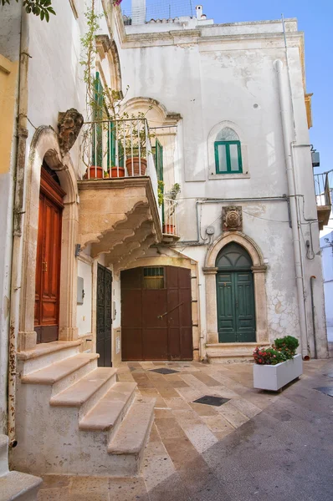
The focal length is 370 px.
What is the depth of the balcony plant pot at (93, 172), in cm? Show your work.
Opposite edges: (84, 175), (103, 174)
Real size ~ 30.0 cm
Apparent size = sqrt((103 - 84)**2 + (175 - 174)**2) = 19 px
Distance = focal length * real size / apparent size = 370 * 30.0 / 19 = 584.2 cm
